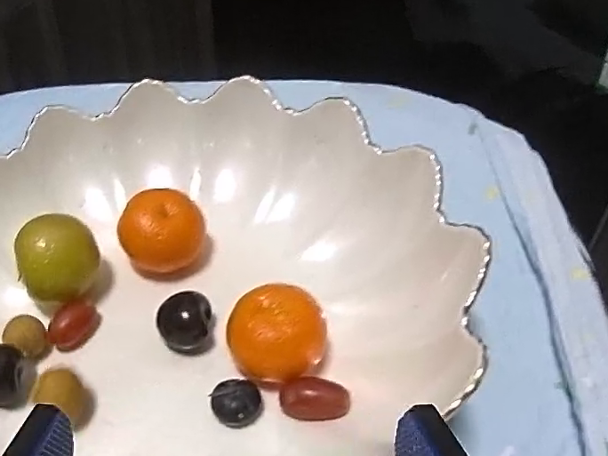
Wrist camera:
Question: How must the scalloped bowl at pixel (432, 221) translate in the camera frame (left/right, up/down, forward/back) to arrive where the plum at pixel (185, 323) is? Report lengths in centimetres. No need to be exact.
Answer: Left 11 centimetres / down 5 centimetres / forward 1 centimetre

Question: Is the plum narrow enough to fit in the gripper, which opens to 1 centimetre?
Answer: No

